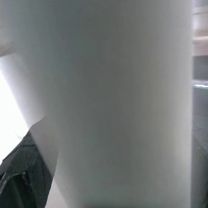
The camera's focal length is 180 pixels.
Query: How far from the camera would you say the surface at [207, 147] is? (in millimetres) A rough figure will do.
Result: 72 millimetres
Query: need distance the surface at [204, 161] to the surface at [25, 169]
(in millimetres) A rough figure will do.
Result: 68 millimetres
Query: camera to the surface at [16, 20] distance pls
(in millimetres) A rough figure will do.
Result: 64 millimetres
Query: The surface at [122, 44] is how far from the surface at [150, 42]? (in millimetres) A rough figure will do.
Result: 12 millimetres
